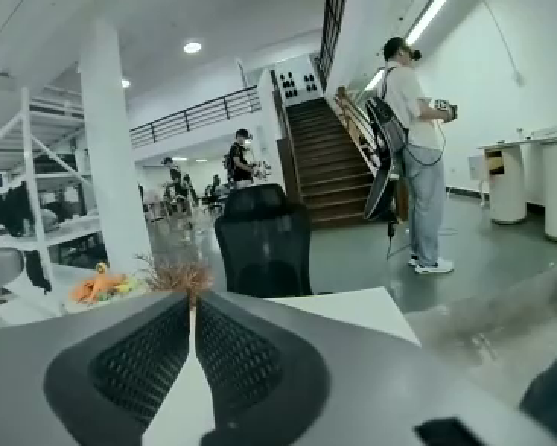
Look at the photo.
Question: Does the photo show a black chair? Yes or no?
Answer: Yes

